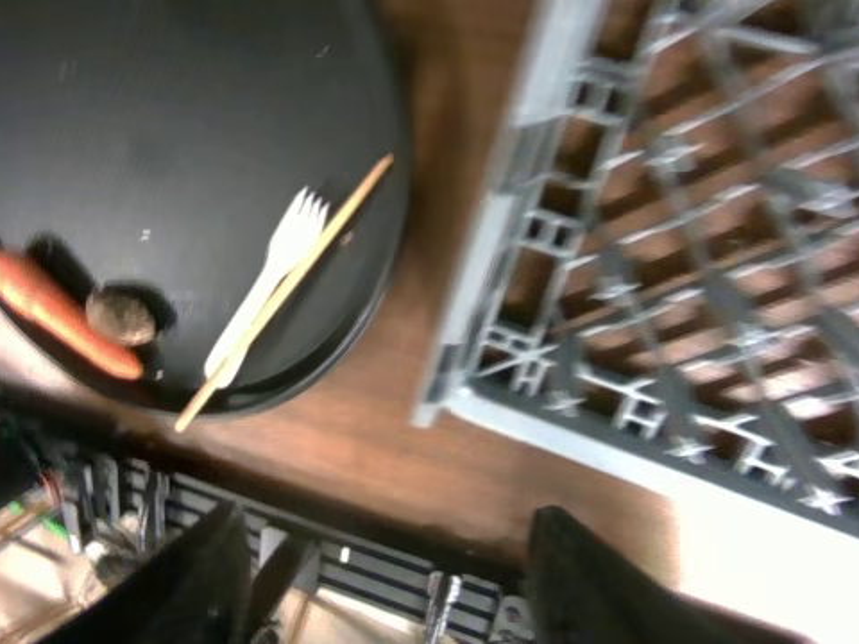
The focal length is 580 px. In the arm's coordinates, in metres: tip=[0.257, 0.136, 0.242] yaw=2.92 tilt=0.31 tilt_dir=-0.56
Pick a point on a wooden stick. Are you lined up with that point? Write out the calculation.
Wooden stick: pixel (367, 185)
Where the gripper would land: (520, 250)
Error right in the picture ≈ -0.088 m
Error up in the picture ≈ 0.029 m
Picture right, in the arm's axes = (cos(yaw), sin(yaw)) = (cos(2.92), sin(2.92)) = (-0.976, 0.220)
Picture up, in the arm's axes = (-sin(yaw), cos(yaw)) = (-0.220, -0.976)
Move = error right * picture right + error up * picture up = -0.088 * (-0.976, 0.220) + 0.029 * (-0.220, -0.976) = (0.080, -0.048) m
Target = tip + move = (0.257, 0.136) + (0.080, -0.048) = (0.337, 0.088) m
Length of the move = sqrt(0.080^2 + (-0.048)^2) = 0.093 m
Lined up (within 0.02 m)? 0.093 >= 0.02, so no
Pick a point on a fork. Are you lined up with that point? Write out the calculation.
Fork: pixel (305, 220)
Where the gripper would land: (520, 250)
Error right in the picture ≈ -0.128 m
Error up in the picture ≈ 0.007 m
Picture right, in the arm's axes = (cos(yaw), sin(yaw)) = (cos(2.92), sin(2.92)) = (-0.976, 0.220)
Picture up, in the arm's axes = (-sin(yaw), cos(yaw)) = (-0.220, -0.976)
Move = error right * picture right + error up * picture up = -0.128 * (-0.976, 0.220) + 0.007 * (-0.220, -0.976) = (0.123, -0.035) m
Target = tip + move = (0.257, 0.136) + (0.123, -0.035) = (0.380, 0.101) m
Length of the move = sqrt(0.123^2 + (-0.035)^2) = 0.128 m
Lined up (within 0.02 m)? 0.128 >= 0.02, so no
